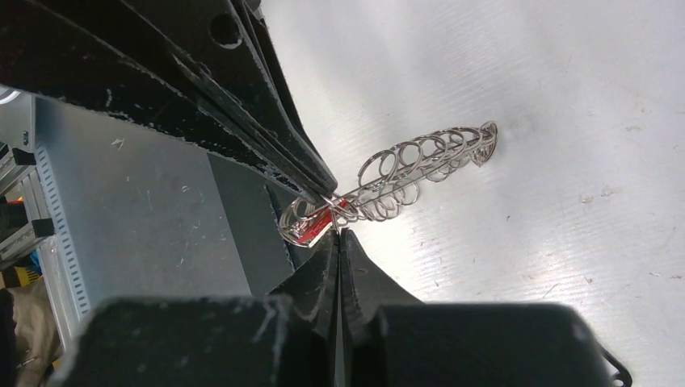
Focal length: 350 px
depth difference (point column 376, row 51 farther than point column 535, row 125) (cm)	5
depth difference (point column 464, row 116 farther than point column 205, row 35) (cm)	18
point column 460, row 250 observed depth (cm)	28
point column 646, row 355 range from camera (cm)	23
spatial distance point column 535, row 125 to point column 460, row 250 (cm)	11
3D distance between point column 376, row 51 and point column 464, row 116 (cm)	9
